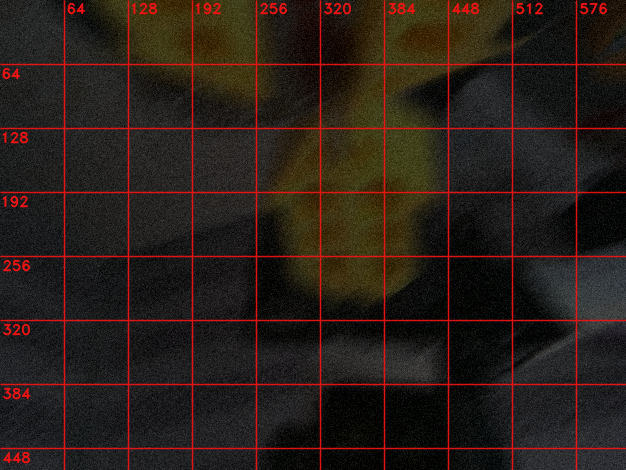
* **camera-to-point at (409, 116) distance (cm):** 11
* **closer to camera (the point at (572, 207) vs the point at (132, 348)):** point at (572, 207)
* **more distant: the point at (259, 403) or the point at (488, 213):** point at (488, 213)
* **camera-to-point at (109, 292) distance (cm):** 87
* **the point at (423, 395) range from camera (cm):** 13
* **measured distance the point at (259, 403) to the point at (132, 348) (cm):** 31
